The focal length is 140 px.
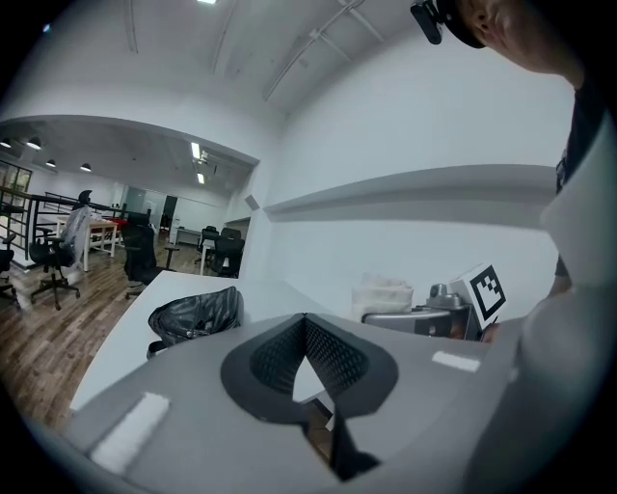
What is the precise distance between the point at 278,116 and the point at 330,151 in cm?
173.5

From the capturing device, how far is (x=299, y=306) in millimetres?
863

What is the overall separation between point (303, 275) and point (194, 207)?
19.423 feet

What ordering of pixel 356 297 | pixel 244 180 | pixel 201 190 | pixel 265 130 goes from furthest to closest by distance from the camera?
pixel 201 190
pixel 244 180
pixel 265 130
pixel 356 297

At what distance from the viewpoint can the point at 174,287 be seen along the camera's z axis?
2.063 feet

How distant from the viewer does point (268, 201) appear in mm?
1667

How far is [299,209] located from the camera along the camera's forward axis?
4.529 ft

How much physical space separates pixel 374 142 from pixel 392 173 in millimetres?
242

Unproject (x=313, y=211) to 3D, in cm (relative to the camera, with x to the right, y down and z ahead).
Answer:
(7.1, -27.8, 119.3)

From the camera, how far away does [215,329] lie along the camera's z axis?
37.0 centimetres

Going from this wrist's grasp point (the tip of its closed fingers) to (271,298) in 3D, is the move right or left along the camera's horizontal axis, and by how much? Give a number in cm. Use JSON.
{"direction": "left", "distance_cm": 22.4}

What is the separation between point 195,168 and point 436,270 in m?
5.655

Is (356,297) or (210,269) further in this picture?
(210,269)

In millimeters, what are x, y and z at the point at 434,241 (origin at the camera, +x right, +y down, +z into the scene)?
(546, -14, 500)

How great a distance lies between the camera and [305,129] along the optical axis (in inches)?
51.21

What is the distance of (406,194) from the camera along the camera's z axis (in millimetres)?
621

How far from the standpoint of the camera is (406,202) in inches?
24.37

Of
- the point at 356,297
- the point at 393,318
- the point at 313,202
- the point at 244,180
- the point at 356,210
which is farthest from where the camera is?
the point at 244,180

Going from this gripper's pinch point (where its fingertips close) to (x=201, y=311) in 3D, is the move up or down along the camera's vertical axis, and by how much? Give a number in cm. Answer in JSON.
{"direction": "down", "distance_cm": 18.2}

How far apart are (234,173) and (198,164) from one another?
130.0 cm

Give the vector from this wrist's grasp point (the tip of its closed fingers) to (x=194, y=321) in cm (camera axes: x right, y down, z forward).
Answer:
(-37.9, 20.4, 27.6)

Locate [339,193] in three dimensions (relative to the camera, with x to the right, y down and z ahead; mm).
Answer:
(219, -328, 881)

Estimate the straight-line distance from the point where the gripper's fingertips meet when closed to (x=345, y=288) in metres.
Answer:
0.782

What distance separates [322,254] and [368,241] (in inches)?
14.24

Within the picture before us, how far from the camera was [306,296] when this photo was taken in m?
1.058
